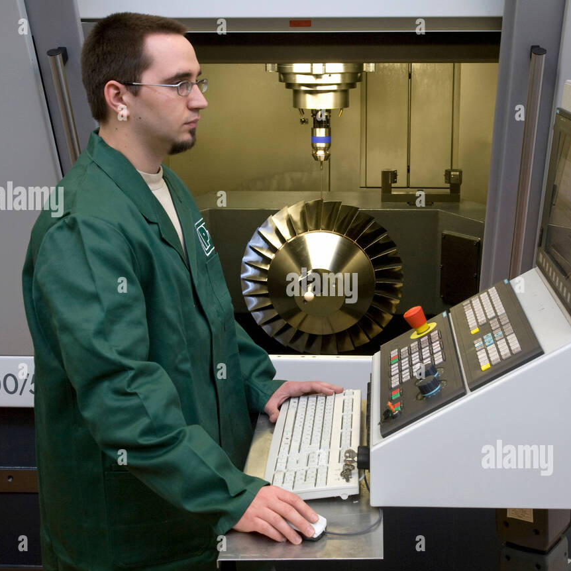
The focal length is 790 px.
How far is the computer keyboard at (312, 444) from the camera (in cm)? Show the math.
Opposite edges: (312, 394), (312, 499)
Actual size ≈ 17.5 cm
Size in the image = 499 - 394 = 105 px
Depth = focal length * actual size / size in the image = 790 * 17.5 / 105 = 131.7 cm
